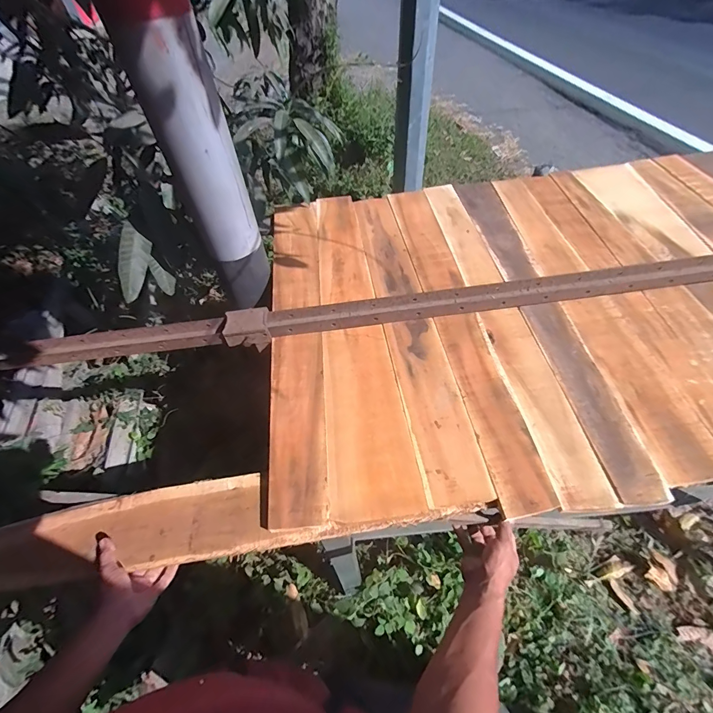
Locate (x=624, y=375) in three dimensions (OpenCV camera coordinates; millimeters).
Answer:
(553, 40, 727)

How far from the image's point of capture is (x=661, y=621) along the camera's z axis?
108.6cm

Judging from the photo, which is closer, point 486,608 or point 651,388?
point 486,608

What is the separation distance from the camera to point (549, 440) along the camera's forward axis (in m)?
0.659

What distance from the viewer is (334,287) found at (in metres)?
0.946

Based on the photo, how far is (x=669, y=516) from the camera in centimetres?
127.1

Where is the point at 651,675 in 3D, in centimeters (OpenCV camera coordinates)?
(83.9, 90.5, 99.8)

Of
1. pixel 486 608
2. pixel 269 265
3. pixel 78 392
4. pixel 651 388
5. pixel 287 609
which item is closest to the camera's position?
pixel 486 608

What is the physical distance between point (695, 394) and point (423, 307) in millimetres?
564

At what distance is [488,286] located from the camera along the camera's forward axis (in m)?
0.860

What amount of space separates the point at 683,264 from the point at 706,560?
1.011 meters

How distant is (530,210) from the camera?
109.8cm

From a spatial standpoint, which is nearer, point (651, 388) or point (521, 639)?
point (651, 388)

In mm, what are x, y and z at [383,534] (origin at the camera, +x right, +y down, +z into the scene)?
(87, 572, 1129)

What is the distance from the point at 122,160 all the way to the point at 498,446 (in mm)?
1294

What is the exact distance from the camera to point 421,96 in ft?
6.420

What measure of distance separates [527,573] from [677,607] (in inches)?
18.29

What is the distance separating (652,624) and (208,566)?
144.4 cm

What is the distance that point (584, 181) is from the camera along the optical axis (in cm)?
118.1

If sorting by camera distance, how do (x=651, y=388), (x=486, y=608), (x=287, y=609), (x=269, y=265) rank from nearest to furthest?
(x=486, y=608), (x=651, y=388), (x=269, y=265), (x=287, y=609)

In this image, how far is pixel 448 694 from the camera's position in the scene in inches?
15.38

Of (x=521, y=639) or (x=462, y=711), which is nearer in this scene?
(x=462, y=711)

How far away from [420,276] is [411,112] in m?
1.604
